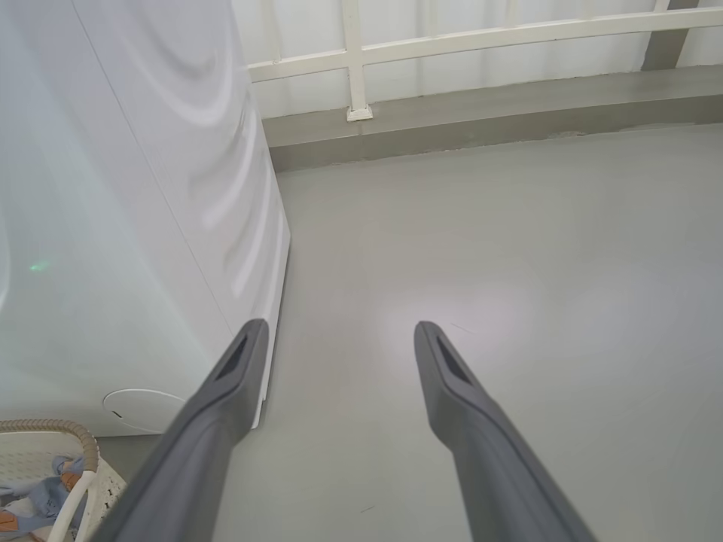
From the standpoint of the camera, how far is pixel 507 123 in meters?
0.845

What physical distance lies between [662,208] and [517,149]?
0.991 feet

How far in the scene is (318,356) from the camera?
0.500 meters

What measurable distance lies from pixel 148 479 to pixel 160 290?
0.743 ft

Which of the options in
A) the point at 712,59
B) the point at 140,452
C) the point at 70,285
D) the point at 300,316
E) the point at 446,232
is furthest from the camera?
the point at 712,59

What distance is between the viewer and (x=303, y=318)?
21.67 inches

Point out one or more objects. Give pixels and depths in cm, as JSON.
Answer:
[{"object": "big white washing machine", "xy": [112, 188], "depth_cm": 20.3}]

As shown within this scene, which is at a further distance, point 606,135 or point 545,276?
point 606,135

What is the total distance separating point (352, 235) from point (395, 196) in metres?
0.148

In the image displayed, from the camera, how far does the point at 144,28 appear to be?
0.781ft

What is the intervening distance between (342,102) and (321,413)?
76.6 centimetres

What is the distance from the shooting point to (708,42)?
2.987ft

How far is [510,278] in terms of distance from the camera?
57.2 cm

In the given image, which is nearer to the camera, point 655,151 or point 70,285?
point 70,285

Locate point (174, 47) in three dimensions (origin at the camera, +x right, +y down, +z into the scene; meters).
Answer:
(-0.151, -0.181, 0.279)

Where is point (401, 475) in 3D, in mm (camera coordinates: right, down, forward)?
(42, 213, 384)

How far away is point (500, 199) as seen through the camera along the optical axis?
2.362ft

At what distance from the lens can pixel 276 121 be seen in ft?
3.090
